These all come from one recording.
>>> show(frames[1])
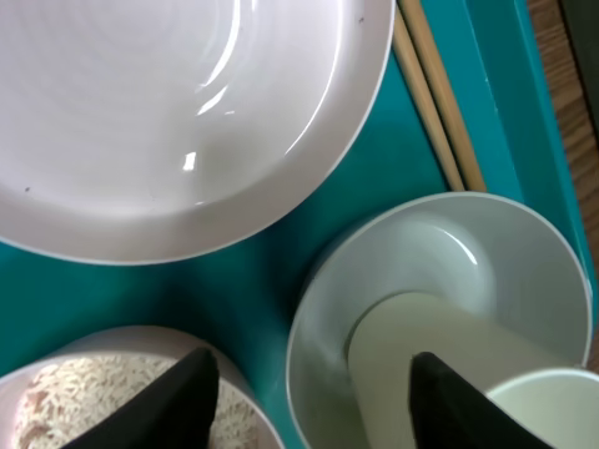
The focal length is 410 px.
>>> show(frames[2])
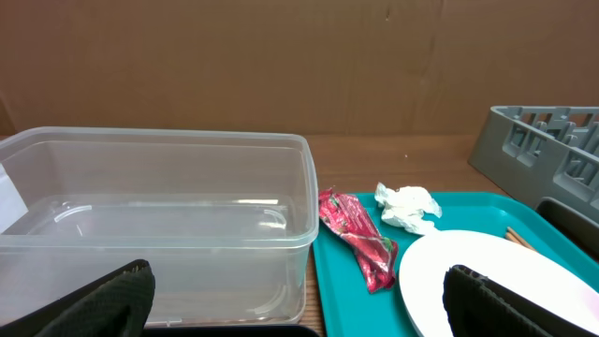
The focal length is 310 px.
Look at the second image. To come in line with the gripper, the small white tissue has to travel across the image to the left.
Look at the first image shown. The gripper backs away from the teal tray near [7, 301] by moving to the right.
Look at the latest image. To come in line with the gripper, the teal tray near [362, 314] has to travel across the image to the left.
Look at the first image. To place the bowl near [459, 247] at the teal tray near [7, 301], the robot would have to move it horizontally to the left in the image.
